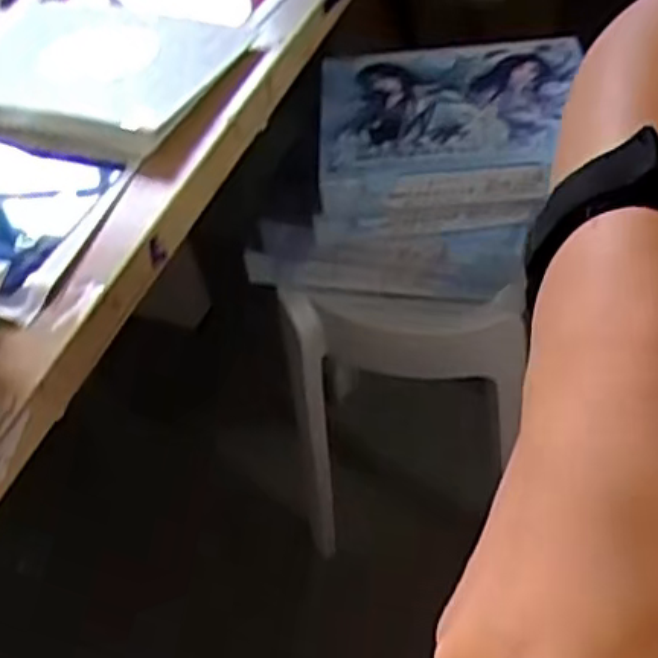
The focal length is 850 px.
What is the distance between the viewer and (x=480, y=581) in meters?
0.193

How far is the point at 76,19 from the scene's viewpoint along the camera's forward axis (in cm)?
57.9

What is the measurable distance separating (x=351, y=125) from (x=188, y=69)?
217 millimetres

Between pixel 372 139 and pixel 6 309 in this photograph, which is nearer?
pixel 6 309

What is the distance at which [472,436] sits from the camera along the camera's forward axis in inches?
48.46

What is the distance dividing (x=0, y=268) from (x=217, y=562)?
758mm

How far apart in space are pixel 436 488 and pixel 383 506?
7.7 centimetres

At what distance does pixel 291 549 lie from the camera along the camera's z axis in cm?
111.3

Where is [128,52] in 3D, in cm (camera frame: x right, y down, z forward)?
(-12.6, -17.5, 54.8)

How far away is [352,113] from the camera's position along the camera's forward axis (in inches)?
29.05

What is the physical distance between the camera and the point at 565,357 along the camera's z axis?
205mm

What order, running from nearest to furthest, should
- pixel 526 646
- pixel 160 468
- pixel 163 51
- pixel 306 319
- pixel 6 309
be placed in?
pixel 526 646 → pixel 6 309 → pixel 163 51 → pixel 306 319 → pixel 160 468

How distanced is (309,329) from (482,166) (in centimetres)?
25.6

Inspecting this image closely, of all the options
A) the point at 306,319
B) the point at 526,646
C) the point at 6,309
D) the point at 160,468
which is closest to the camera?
the point at 526,646

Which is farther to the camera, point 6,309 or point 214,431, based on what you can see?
point 214,431

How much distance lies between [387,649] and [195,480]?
33.0 cm

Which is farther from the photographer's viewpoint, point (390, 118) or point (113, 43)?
point (390, 118)

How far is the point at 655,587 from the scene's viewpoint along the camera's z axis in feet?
0.544

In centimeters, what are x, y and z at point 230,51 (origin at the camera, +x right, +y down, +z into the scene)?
(-6.4, -18.1, 55.9)

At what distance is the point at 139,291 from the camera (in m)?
0.455

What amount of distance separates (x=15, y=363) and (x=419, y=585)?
0.828m

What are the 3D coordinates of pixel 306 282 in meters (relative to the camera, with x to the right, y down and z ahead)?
(-0.021, -0.045, 0.820)

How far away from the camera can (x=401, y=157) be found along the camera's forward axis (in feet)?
2.267
